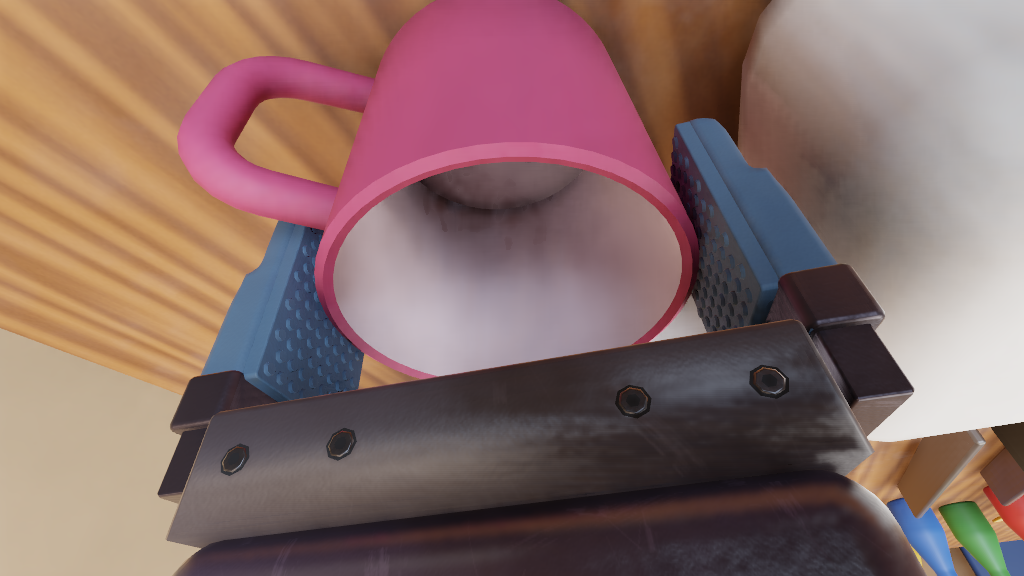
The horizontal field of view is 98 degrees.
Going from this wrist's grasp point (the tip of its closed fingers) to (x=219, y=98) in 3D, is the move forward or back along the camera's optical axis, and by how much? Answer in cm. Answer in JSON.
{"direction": "back", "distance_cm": 2.2}

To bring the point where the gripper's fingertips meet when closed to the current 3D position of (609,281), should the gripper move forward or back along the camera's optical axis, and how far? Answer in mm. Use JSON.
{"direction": "forward", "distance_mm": 22}

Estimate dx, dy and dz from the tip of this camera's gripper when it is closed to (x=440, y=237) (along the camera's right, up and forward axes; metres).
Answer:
(-0.025, 0.000, 0.049)

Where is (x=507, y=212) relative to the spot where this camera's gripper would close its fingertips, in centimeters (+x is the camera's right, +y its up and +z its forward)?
(0.1, 1.3, 6.9)

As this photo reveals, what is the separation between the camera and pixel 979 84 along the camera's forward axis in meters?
0.081

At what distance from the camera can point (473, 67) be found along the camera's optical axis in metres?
0.100

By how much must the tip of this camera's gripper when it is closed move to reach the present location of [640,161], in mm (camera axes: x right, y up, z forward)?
(29, 5, -40)

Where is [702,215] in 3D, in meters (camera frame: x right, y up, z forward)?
(0.042, 0.016, 0.100)

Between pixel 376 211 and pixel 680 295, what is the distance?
97 millimetres

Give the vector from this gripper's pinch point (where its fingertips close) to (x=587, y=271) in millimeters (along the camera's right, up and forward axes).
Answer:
(30, -14, 33)

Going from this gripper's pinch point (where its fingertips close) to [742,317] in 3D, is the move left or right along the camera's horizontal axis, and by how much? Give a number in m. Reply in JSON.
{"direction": "right", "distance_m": 0.048}

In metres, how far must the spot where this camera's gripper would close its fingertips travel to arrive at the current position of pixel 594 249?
0.048

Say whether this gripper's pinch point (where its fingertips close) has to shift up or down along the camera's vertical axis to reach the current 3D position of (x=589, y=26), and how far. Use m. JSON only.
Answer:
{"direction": "up", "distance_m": 0.064}

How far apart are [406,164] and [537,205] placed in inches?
4.72

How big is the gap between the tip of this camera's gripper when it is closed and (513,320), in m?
0.047

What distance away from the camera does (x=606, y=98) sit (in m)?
0.103

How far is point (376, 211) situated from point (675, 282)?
9.5 cm

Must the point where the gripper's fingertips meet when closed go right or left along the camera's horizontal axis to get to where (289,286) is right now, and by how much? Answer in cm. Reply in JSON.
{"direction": "left", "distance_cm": 4.9}

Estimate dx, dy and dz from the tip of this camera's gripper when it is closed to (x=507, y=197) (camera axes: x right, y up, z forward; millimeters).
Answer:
(1, 19, 66)

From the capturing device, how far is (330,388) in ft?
0.372
